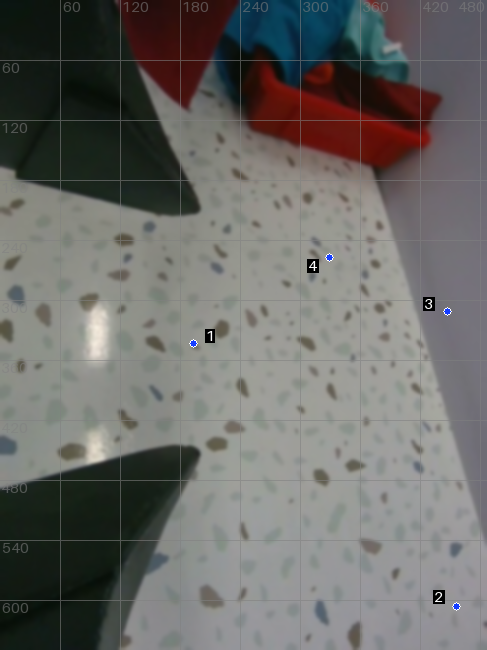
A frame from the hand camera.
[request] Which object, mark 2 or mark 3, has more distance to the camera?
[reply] Mark 3 is further away.
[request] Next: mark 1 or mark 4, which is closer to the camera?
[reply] It looks like mark 1 is nearer.
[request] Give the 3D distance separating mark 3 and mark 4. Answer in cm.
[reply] Estimated: 19.0 cm.
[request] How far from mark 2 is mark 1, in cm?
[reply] Best guess: 37.1 cm.
